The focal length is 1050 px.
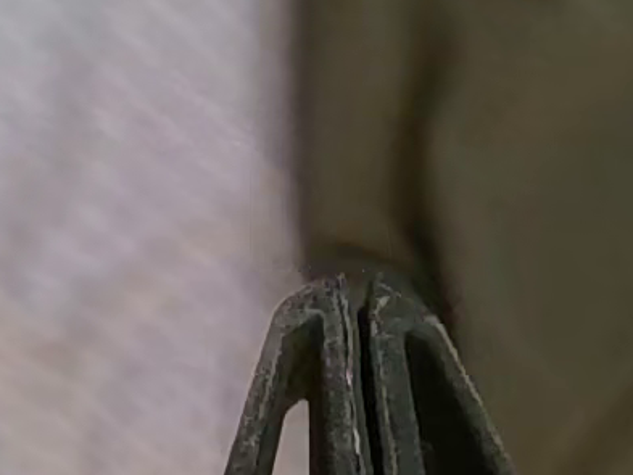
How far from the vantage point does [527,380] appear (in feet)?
0.733

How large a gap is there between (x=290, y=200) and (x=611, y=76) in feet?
0.227

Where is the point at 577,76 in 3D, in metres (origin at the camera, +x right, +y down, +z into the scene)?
(0.051, -0.031, 0.214)

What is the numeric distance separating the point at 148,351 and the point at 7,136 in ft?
0.166

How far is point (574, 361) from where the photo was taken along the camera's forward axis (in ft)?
0.751

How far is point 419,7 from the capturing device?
0.203 metres

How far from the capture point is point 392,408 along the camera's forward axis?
0.332ft

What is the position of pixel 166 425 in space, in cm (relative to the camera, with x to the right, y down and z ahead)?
(-3.1, 3.9, 21.3)

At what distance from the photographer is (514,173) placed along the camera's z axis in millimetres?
215

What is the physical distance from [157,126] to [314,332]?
0.094m

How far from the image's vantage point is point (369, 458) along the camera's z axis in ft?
0.320

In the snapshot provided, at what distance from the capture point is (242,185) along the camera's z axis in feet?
0.676

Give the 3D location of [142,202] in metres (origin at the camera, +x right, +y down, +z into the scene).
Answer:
(-0.033, -0.006, 0.198)

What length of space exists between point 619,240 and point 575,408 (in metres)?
0.038

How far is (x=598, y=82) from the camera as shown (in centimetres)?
21.7

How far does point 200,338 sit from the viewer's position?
0.210m
